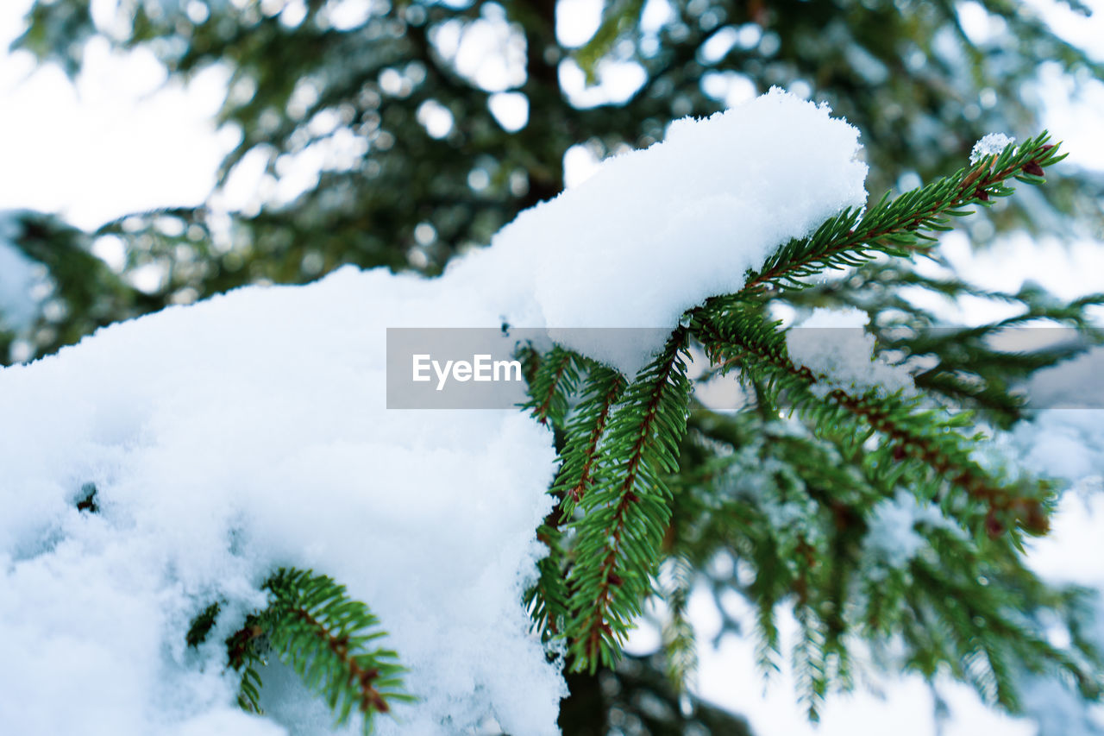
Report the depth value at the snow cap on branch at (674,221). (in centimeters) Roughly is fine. 25 centimeters.
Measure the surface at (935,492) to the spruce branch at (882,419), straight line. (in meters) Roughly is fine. 0.03 meters.
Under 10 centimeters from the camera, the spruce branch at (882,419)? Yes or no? No.
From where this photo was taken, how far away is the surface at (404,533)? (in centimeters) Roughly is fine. 25 centimeters.
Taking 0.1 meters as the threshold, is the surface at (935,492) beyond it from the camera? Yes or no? Yes.
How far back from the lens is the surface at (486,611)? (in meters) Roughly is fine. 0.25 meters.
